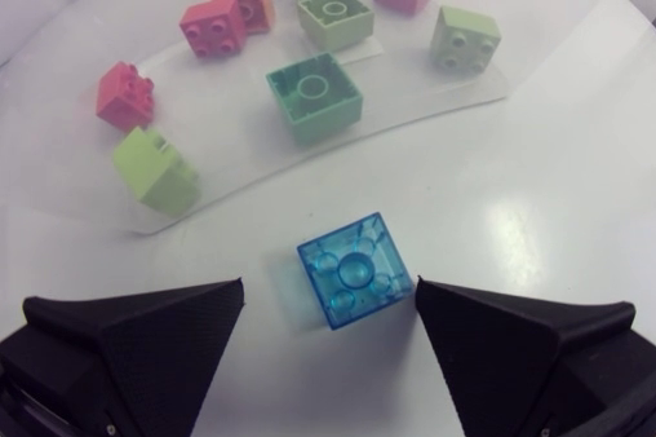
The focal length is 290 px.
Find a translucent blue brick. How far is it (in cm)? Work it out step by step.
Position in the image: (354, 265)
Edges: (314, 288), (397, 252)
Size in the image = √((397 - 314)² + (288 - 252)²) = 90 px
Physical size ≈ 3.1 cm
Distance from the camera = focal length · physical size / size in the image = 290 · 3.1 / 90 = 10.0 cm
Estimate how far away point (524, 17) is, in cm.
6.9
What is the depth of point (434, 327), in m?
0.09
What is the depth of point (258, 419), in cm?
10.1
